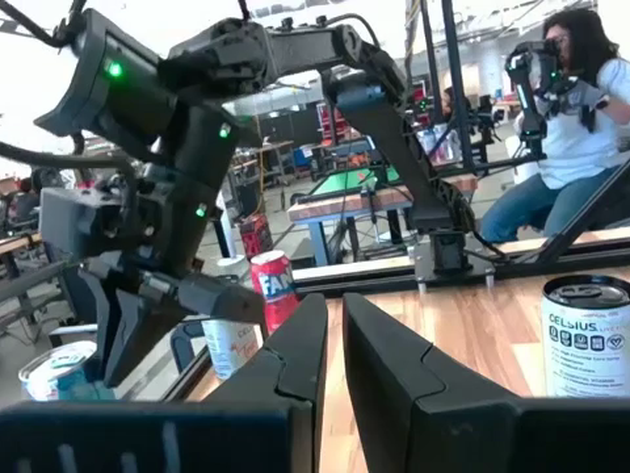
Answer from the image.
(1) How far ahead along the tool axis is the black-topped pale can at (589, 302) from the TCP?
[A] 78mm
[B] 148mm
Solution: [B]
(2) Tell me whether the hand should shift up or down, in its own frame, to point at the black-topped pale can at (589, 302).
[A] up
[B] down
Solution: [B]
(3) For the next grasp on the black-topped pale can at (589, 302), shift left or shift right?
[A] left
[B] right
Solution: [B]
